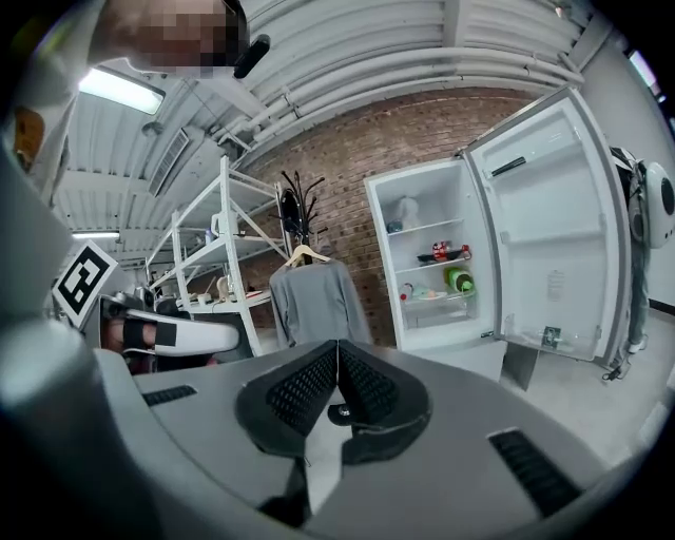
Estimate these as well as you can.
Tell me if the surface at (x=243, y=248) is beyond 3000 mm from the camera. -> No
Estimate the distance from the camera to the surface at (x=473, y=262). No need to be exact. -> About 657 mm.
camera-to-surface at (x=445, y=290) minus camera-to-surface at (x=457, y=182)? No need to be exact. -> It's 224 mm farther away.
Looking at this photo, is the surface at (x=474, y=231) or the surface at (x=327, y=170) farther from where the picture was taken? -> I'd go with the surface at (x=327, y=170).
What's the camera's distance to the surface at (x=361, y=212)? No need to be exact. -> It's 1200 mm away.
